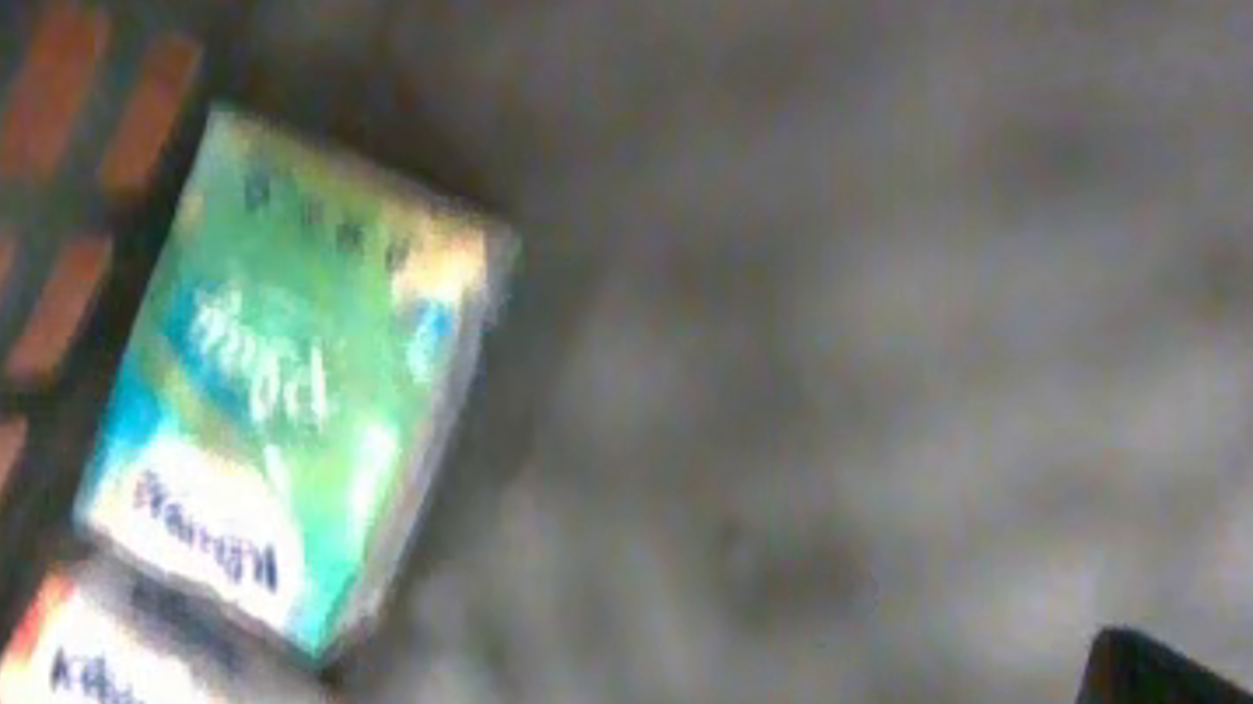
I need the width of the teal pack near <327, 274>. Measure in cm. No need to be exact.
Close to 5 cm.

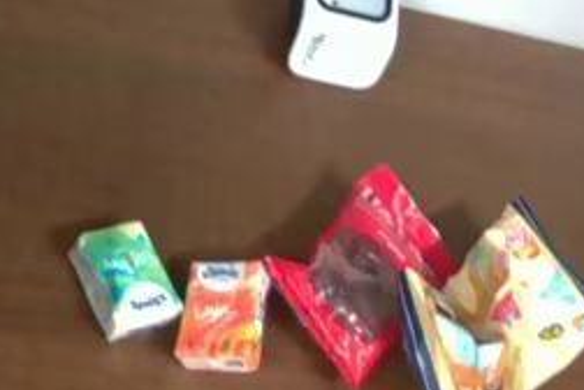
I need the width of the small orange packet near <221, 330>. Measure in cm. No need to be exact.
Close to 5 cm.

